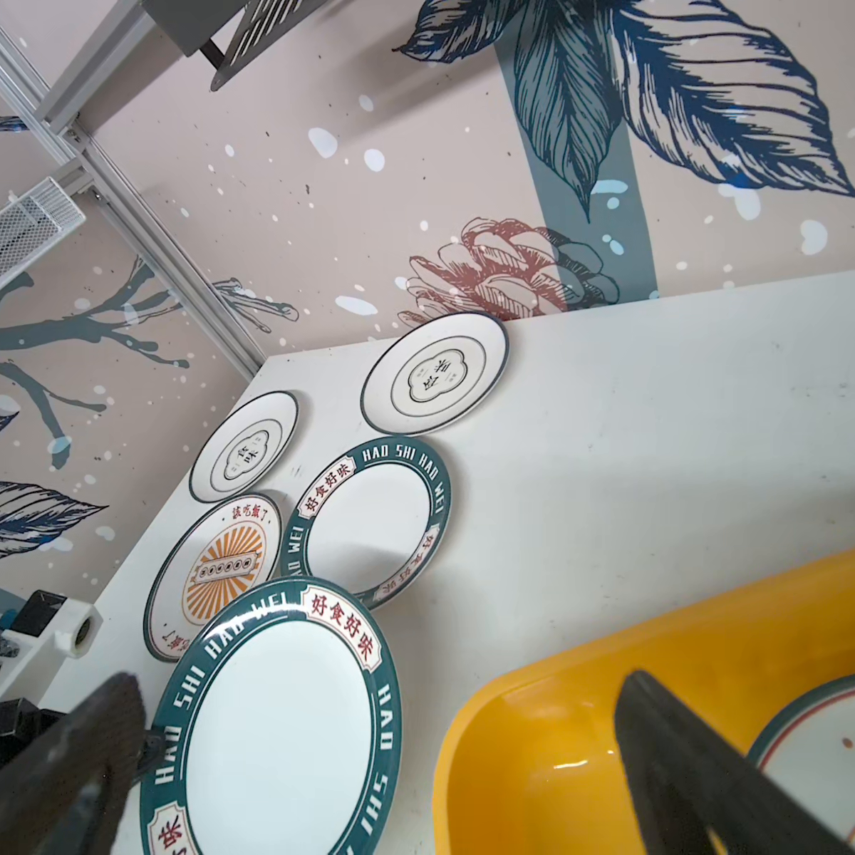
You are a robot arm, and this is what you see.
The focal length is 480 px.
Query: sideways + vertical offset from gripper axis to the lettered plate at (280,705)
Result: Left by 6.7 centimeters, down by 20.8 centimeters
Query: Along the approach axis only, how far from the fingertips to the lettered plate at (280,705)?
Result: 14.1 centimeters
